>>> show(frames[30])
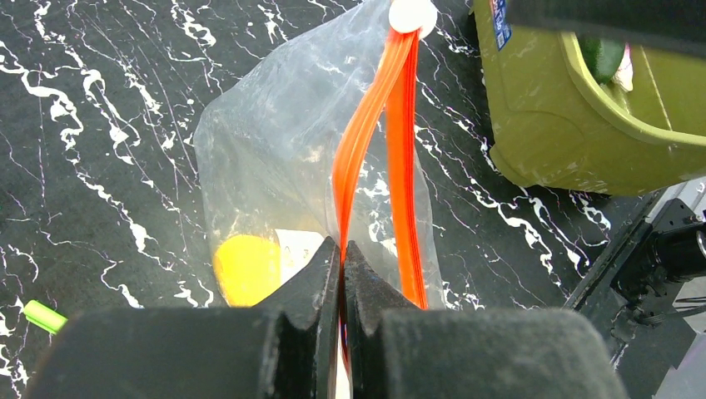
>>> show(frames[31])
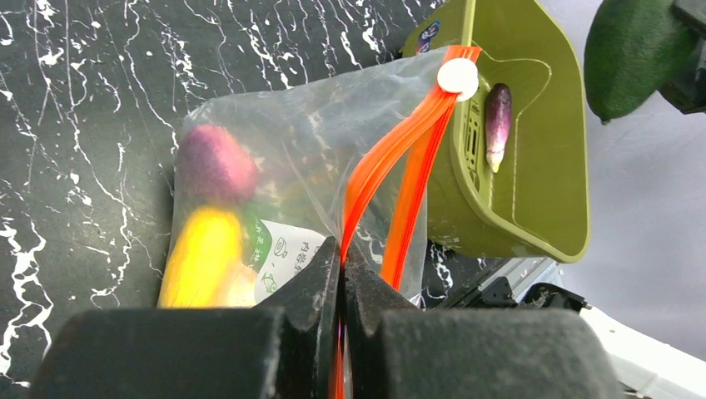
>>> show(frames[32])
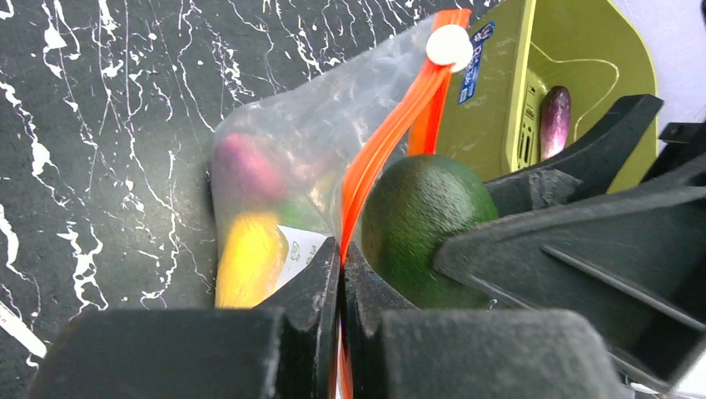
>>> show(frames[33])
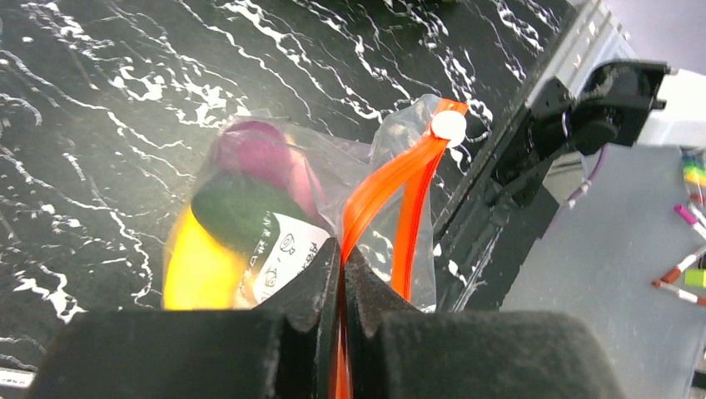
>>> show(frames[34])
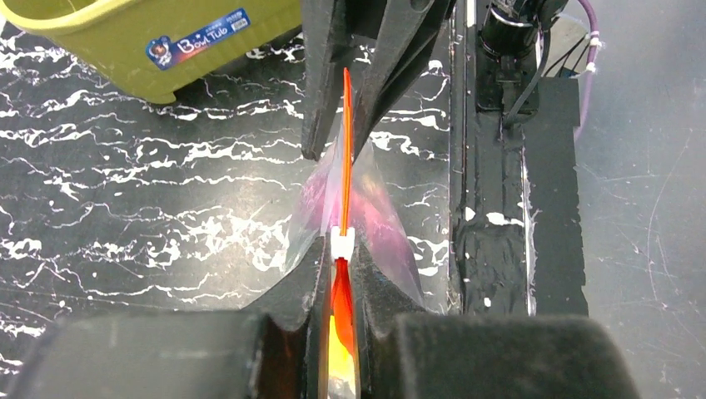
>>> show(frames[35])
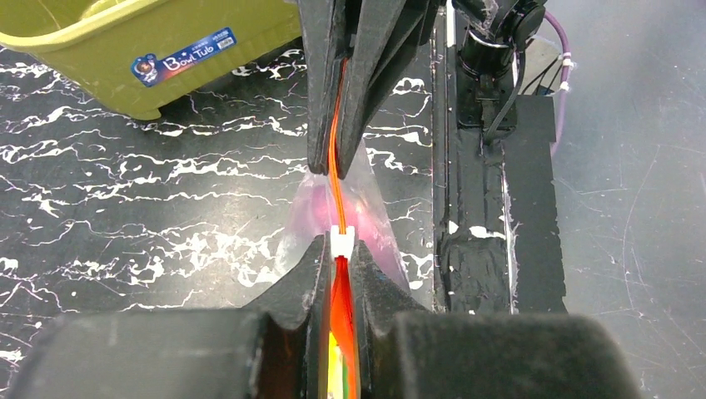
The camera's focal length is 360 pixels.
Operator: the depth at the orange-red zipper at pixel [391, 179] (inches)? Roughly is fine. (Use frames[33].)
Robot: 5
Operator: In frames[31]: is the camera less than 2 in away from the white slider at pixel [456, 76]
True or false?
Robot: False.
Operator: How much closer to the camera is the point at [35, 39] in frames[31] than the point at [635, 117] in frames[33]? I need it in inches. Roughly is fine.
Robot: 2
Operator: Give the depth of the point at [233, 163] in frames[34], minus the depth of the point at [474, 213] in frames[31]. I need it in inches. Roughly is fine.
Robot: 3
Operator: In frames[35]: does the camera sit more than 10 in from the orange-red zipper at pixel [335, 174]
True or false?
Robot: False.
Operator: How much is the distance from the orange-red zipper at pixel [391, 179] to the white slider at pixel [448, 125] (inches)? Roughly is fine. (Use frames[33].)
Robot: 2
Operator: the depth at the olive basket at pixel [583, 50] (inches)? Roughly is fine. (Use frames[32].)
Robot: 22
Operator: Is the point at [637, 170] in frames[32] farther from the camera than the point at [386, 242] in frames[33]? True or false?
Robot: True.
